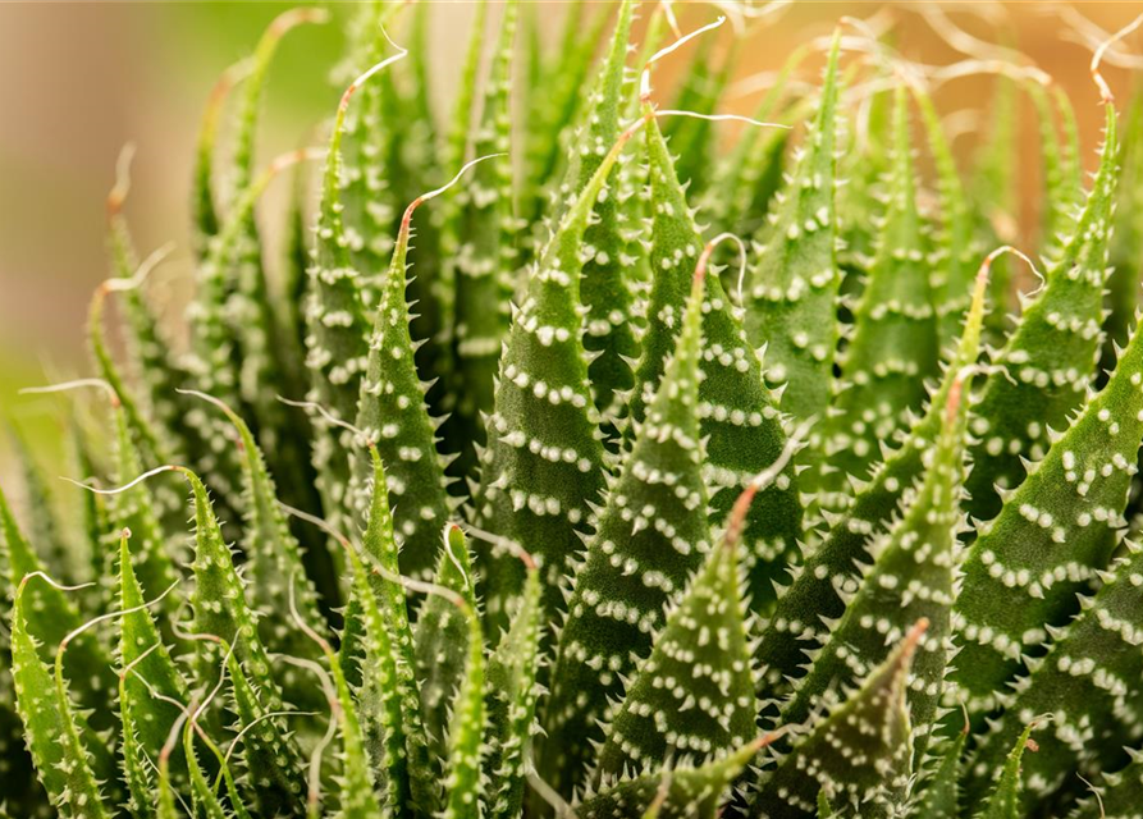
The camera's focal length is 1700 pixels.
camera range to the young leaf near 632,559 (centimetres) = 12.1
